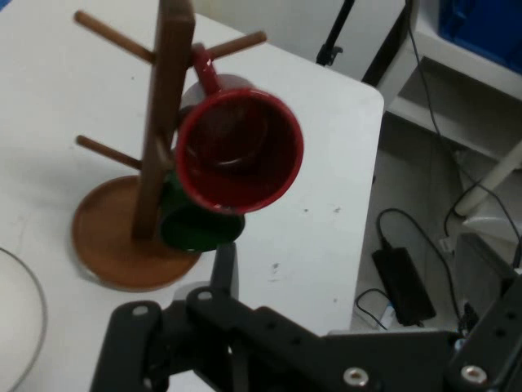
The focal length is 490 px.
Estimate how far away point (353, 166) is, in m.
0.744
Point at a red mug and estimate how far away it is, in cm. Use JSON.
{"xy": [238, 151], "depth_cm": 45.9}
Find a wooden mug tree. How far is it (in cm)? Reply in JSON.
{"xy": [117, 241], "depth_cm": 55.0}
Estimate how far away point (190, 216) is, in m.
0.526
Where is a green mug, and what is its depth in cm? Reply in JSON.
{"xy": [189, 228], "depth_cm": 52.8}
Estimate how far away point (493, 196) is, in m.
1.506
